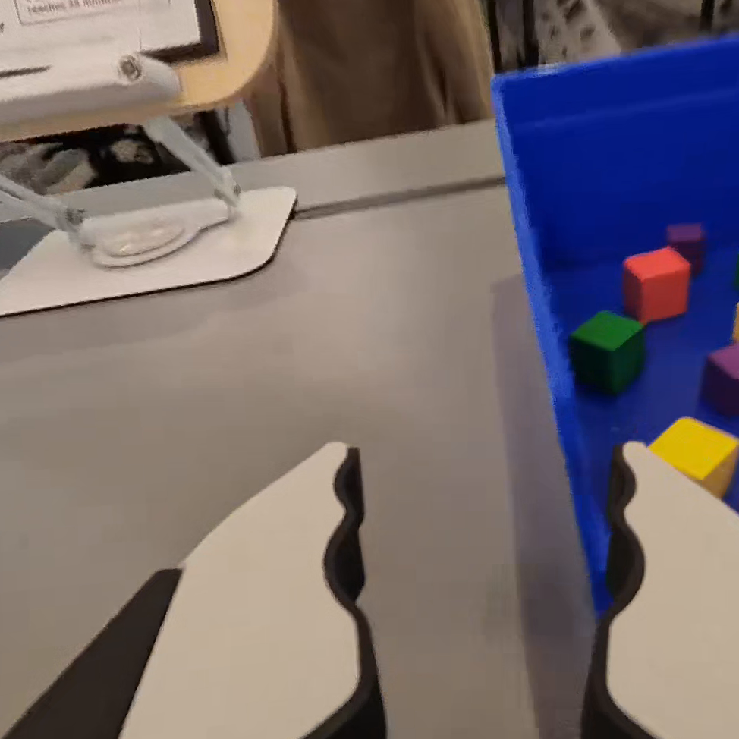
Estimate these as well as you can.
the surface at [429, 23] vs the surface at [103, 571] depth delta: 134 centimeters.
the surface at [644, 298] compared to the surface at [173, 271], nearer: The surface at [644, 298].
camera range to the surface at [486, 372]: 32 centimeters.
the surface at [416, 208] camera range: 52 centimeters.
the surface at [340, 51] distance from viewpoint: 174 centimeters.
